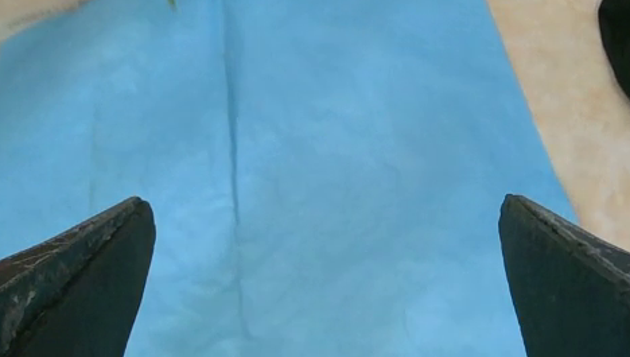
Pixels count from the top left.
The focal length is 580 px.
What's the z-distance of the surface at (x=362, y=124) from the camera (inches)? 20.6 in
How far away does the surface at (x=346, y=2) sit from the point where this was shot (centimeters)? 59.4 cm
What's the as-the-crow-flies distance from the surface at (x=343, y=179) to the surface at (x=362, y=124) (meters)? 0.057 m
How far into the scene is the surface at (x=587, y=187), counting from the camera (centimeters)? 46.6 cm
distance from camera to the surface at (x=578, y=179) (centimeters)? 47.0 cm
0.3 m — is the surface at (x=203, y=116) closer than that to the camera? no
